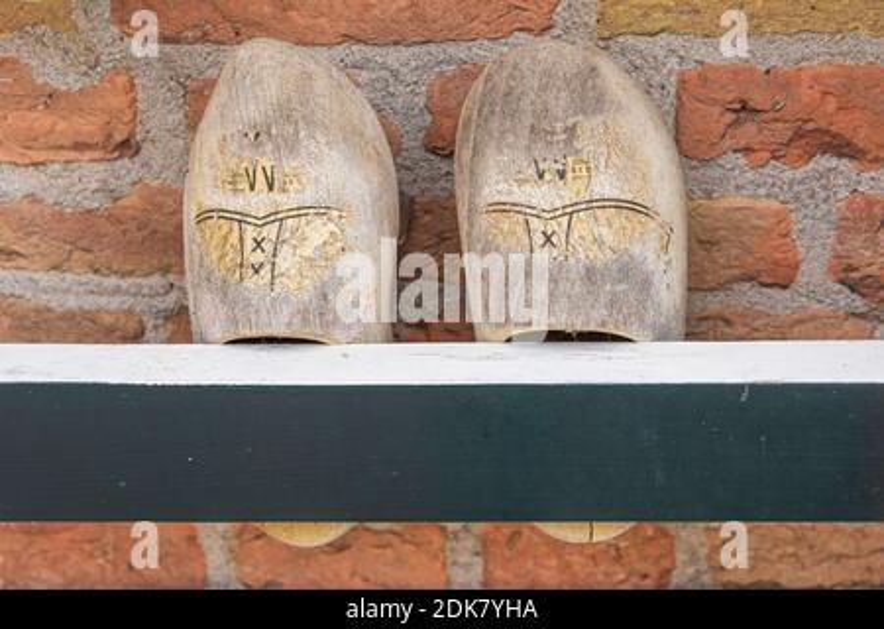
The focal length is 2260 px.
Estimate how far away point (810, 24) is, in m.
1.33
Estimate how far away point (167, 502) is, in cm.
115.9
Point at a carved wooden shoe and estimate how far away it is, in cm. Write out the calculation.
Position in the image: (287, 209)
Endpoints: (283, 44), (287, 539)
Apparent span = √((287 − 283)² + (539 − 44)²) = 495 px
Physical span ≈ 26.1 cm
Distance from the camera = focal length × physical span ÷ apparent span = 2260 × 26.1 ÷ 495 = 119.2 cm
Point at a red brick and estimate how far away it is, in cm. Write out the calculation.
Position in the image: (346, 561)
Endpoints: (236, 563), (444, 559)
Apparent span = √((444 − 236)² + (563 − 559)²) = 208 px
Physical span ≈ 13.0 cm
Distance from the camera = focal length × physical span ÷ apparent span = 2260 × 13.0 ÷ 208 = 141.2 cm
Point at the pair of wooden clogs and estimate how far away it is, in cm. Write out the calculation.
Position in the image: (511, 201)
Endpoints: (185, 205), (684, 201)
Apparent span = √((684 − 185)² + (205 − 201)²) = 499 px
Physical span ≈ 26.3 cm
Distance from the camera = focal length × physical span ÷ apparent span = 2260 × 26.3 ÷ 499 = 119.1 cm
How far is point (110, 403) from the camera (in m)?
1.16
